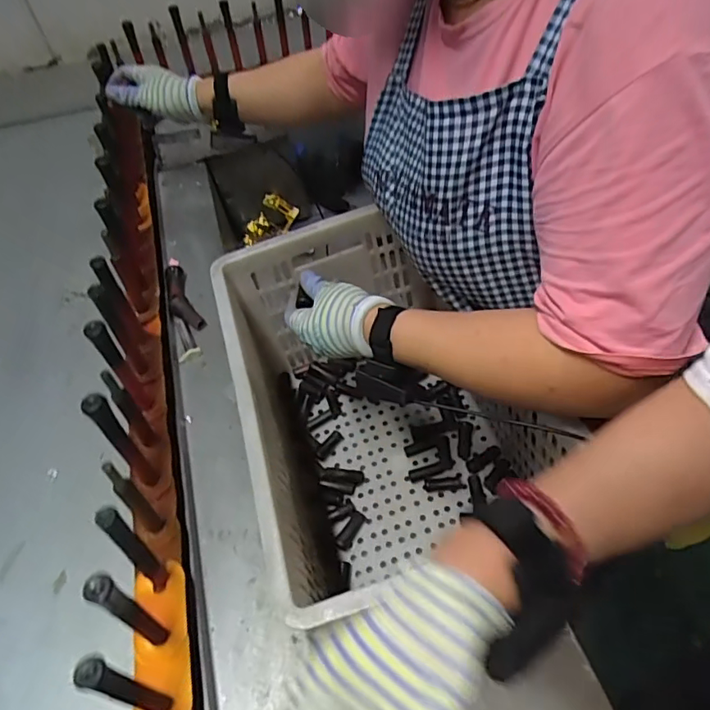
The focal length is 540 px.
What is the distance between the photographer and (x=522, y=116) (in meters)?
0.400

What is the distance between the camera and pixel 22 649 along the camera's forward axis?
49.6 centimetres

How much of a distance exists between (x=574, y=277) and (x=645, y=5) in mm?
164

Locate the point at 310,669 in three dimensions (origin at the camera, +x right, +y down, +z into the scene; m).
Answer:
(-0.022, 0.155, 0.268)

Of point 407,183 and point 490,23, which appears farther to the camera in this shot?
point 407,183

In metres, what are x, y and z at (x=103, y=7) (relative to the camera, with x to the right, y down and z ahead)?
(-0.521, -0.720, 1.130)

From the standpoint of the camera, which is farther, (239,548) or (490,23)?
(239,548)

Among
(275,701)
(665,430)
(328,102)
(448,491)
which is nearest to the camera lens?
(665,430)

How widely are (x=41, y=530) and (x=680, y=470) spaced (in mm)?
587

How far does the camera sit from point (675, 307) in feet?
1.198

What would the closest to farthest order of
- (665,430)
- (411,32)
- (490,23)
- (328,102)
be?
(665,430) → (490,23) → (411,32) → (328,102)

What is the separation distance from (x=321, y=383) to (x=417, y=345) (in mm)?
383

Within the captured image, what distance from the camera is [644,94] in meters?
0.319

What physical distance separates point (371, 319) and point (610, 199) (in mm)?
237

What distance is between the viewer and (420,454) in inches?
29.75

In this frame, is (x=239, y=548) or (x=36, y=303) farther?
(x=36, y=303)

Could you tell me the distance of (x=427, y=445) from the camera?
76.1 cm

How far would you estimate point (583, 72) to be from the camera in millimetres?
342

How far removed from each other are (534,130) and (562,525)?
26.9 cm

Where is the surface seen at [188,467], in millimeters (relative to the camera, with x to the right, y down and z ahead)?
(-185, 126, 607)

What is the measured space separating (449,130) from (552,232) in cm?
11.4

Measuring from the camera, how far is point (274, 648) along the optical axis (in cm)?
48.7

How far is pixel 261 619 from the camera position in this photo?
0.502m
